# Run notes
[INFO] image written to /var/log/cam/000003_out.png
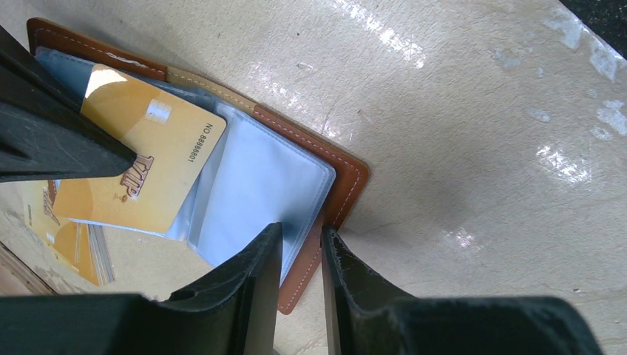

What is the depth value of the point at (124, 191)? The camera is separated from the point at (124, 191) by 15.4 centimetres.
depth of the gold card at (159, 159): The image puts the gold card at (159, 159) at a depth of 14.9 centimetres.
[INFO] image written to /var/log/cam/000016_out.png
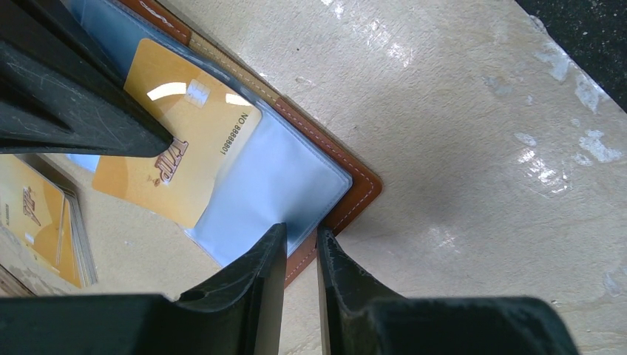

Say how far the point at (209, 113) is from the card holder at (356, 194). The distance of the point at (209, 113) from the card holder at (356, 194) is about 7.2 centimetres.
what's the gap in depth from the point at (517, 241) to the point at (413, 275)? With the point at (517, 241) set to zero depth, the point at (413, 275) sits at 2.3 centimetres.
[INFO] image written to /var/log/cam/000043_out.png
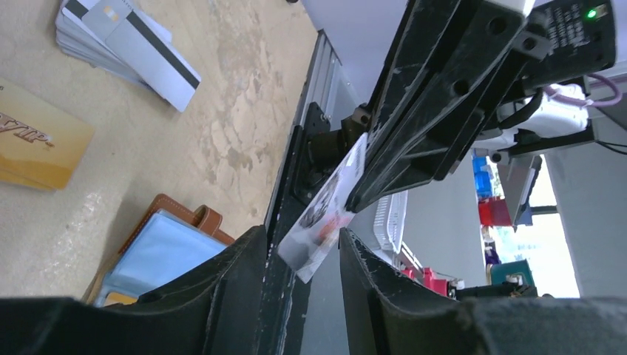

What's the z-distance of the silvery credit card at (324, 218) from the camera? Relative to the camera, the silvery credit card at (324, 218) sits at a depth of 15.0 centimetres.
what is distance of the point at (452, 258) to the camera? In camera coordinates, the point at (452, 258) has a depth of 239.5 centimetres.
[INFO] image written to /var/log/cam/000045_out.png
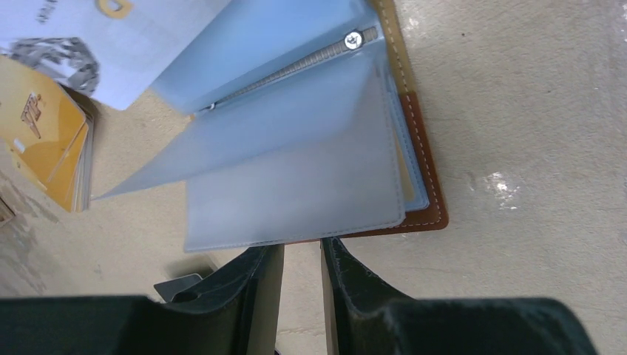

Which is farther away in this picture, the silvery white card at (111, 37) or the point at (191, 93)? Measured from the camera, the farther of the silvery white card at (111, 37) and the point at (191, 93) is the point at (191, 93).
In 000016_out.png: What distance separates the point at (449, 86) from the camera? The point at (449, 86) appears at a camera distance of 10.9 centimetres.
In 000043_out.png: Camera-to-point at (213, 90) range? The distance between the lens and the point at (213, 90) is 38.5 centimetres.
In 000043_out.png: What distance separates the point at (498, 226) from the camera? As far as I can tell, the point at (498, 226) is 251.8 centimetres from the camera.
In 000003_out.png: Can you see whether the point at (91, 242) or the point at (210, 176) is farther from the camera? For the point at (91, 242) versus the point at (210, 176), the deeper object is the point at (91, 242).
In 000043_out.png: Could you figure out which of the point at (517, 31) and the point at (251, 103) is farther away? Between the point at (517, 31) and the point at (251, 103), the object deeper in the scene is the point at (251, 103).
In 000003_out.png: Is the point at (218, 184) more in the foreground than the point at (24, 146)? no
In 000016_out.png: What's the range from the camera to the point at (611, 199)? The point at (611, 199) sits 10.6 centimetres from the camera.
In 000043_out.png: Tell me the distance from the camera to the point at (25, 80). Looking through the camera, the point at (25, 80) is about 22.3 centimetres away.
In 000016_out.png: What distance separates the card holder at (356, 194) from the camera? The distance from the camera to the card holder at (356, 194) comes out to 13.7 centimetres.
